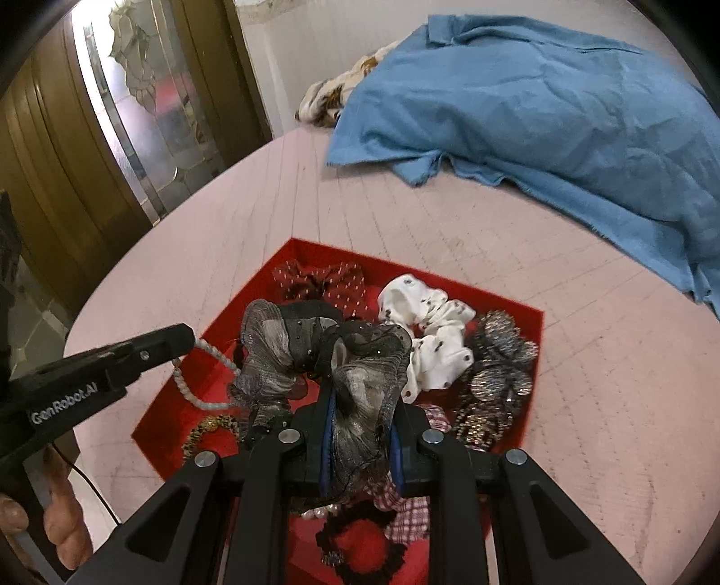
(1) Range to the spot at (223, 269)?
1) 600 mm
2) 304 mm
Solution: 2)
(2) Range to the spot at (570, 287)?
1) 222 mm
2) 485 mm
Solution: 1)
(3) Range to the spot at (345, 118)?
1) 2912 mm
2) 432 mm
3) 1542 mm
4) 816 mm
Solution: 2)
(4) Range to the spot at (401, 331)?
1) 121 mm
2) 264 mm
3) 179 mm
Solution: 1)
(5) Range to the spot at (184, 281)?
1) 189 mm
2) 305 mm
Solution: 2)
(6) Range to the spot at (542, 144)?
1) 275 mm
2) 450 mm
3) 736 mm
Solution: 1)
